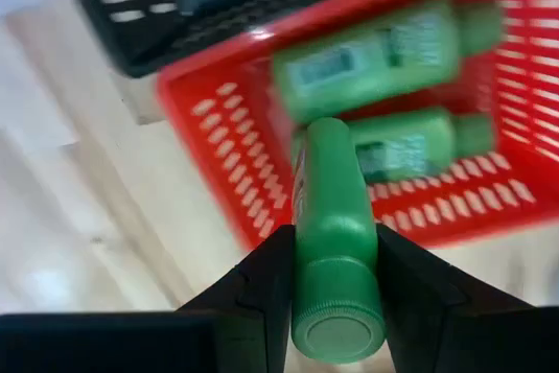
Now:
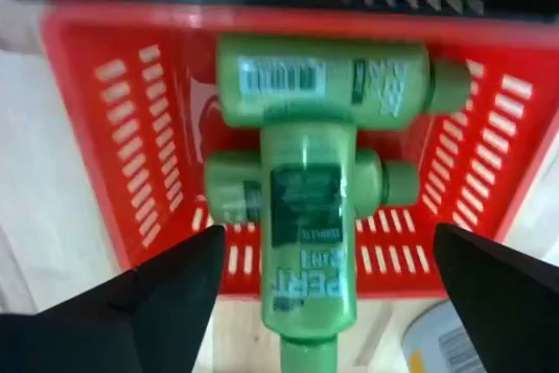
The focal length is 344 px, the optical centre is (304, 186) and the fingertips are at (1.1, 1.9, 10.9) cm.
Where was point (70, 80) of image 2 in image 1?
[180, 120]
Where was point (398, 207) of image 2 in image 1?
[479, 153]
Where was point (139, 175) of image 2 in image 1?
[243, 180]
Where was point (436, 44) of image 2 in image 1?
out of view
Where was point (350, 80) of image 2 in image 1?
[383, 49]
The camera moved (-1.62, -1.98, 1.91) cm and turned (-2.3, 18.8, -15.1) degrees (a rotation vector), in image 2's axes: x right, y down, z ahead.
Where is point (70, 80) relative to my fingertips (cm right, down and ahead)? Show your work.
Same point in image 1: (180, 120)
Lens distortion: small
With the camera's turn undone = (180, 120) rotated by (2.3, -18.8, 15.1) degrees = (59, 38)
Shift in y = 38 − 80 = -42 px
Pixels from centre = 38 − 186 = -148 px
Depth = (focal length × move down − pixels from centre × move ahead) / shift = (344 × (-1.98) − (-148) × 1.91) / (-42) = (-681.12 − (-282.68)) / (-42) = -398.44 / (-42) = 9.5 cm
Right of the camera = (x − centre x) × depth / focal length = (70 − 304) × 9.5 / 344 = -6.5 cm
Down from the camera = (y − centre y) × depth / focal length = (80 − 186) × 9.5 / 344 = -2.9 cm
Offset = (right, down, depth) − fingertips = (-6.5, -2.9, 9.5) − (1.1, 1.9, 10.9) = (-7.6, -4.8, -1.4) cm
Would closing now pinch that exact spot? no
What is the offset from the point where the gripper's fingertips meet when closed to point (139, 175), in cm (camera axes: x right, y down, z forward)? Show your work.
Same point in image 1: (243, 180)
Lens distortion: small
With the camera's turn undone = (243, 180) rotated by (2.3, -18.8, 15.1) degrees = (122, 131)
Shift in y = 131 − 175 = -44 px
Pixels from centre = 131 − 186 = -55 px
Depth = (focal length × move down − pixels from centre × move ahead) / shift = (344 × (-1.98) − (-55) × 1.91) / (-44) = (-681.12 − (-105.05)) / (-44) = -576.07 / (-44) = 13.1 cm
Right of the camera = (x − centre x) × depth / focal length = (139 − 304) × 13.1 / 344 = -6.3 cm
Down from the camera = (y − centre y) × depth / focal length = (175 − 186) × 13.1 / 344 = -0.4 cm
Offset = (right, down, depth) − fingertips = (-6.3, -0.4, 13.1) − (1.1, 1.9, 10.9) = (-7.4, -2.3, 2.2) cm
Would closing now pinch that exact spot? no
